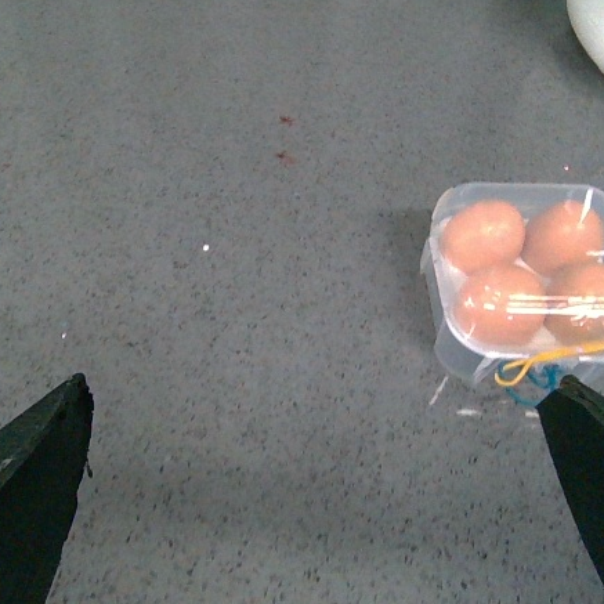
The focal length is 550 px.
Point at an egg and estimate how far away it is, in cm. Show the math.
Location: (483, 237)
Endpoints: (441, 246), (524, 224)
Size in pixels = √((524 - 441)² + (246 - 224)²) = 86 px
Physical size ≈ 4.6 cm
Depth = focal length × physical size / size in pixels = 550 × 4.6 / 86 = 29.4 cm
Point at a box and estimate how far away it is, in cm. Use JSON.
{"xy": [590, 328], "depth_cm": 26.0}
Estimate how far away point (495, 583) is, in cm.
23.4
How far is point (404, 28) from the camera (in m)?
0.544
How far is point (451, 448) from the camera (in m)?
0.271
